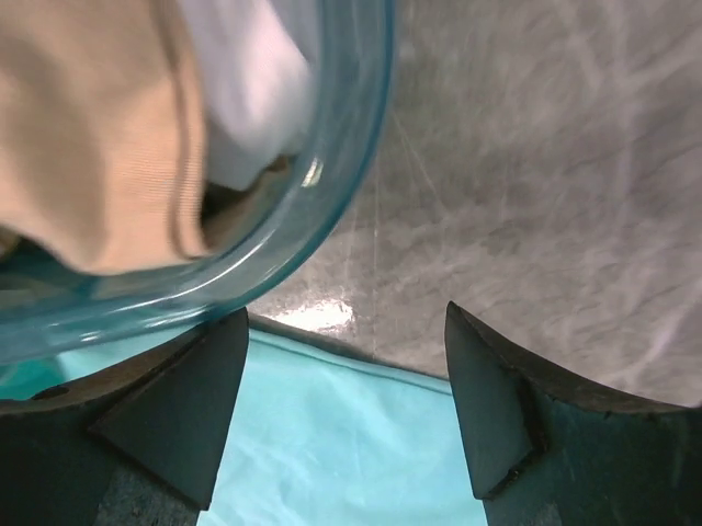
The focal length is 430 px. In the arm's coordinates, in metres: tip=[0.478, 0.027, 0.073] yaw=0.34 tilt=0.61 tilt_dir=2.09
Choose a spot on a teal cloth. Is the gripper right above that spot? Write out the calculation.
Teal cloth: pixel (340, 441)
Going straight down, the gripper lands at: (363, 271)
Offset right in the picture ≈ -0.012 m
Offset up in the picture ≈ -0.097 m
Picture right, in the arm's axes = (cos(yaw), sin(yaw)) = (cos(0.34), sin(0.34)) = (0.943, 0.333)
Picture up, in the arm's axes = (-sin(yaw), cos(yaw)) = (-0.333, 0.943)
Move = offset right × picture right + offset up × picture up = -0.012 × (0.943, 0.333) + (-0.097) × (-0.333, 0.943) = (0.021, -0.095) m
New position = tip + move = (0.478, 0.027) + (0.021, -0.095) = (0.499, -0.068) m
Distance to move = √(0.021² + (-0.095)²) = 0.097 m
Lined up (within 0.02 m)? 0.097 ≥ 0.02, so no
